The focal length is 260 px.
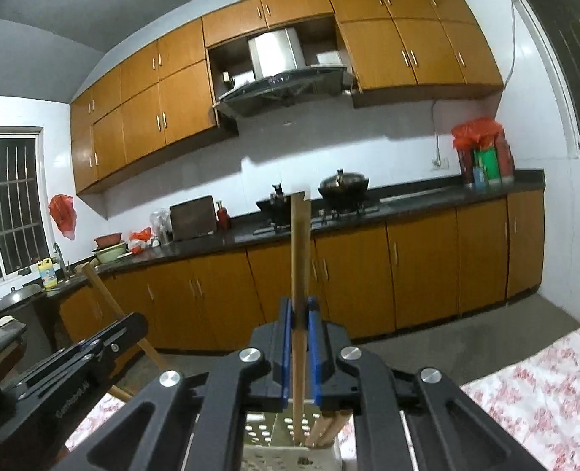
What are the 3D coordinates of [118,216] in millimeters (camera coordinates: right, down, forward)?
(-1733, -195, 2198)

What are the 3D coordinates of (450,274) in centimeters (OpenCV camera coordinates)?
(91.4, 22.0, 126.2)

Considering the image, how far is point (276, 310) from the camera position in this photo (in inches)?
57.90

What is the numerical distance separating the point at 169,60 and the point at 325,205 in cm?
162.4

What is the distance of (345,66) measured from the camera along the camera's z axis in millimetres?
1245

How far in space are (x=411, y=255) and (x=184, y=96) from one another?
1753mm

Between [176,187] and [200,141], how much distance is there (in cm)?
51.2

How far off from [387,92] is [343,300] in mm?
1322

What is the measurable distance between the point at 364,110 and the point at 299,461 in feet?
6.466

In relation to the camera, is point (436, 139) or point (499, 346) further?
point (436, 139)

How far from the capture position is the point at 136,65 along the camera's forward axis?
4.872 feet

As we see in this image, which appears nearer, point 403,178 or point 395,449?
point 395,449

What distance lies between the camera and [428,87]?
1315mm

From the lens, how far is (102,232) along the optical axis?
2154 mm

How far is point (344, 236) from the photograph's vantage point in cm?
131.7

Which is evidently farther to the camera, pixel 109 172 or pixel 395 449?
pixel 109 172

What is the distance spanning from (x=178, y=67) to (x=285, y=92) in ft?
2.714

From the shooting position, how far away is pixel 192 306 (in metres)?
1.553

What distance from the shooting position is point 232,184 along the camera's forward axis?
195.0 cm

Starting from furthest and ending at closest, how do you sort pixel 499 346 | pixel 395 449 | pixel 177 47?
pixel 177 47 → pixel 499 346 → pixel 395 449

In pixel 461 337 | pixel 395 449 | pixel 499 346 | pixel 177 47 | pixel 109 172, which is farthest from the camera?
pixel 109 172

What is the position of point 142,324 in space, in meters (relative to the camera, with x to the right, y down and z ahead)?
(-0.107, 0.064, 0.158)

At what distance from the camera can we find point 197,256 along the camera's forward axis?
4.825 feet
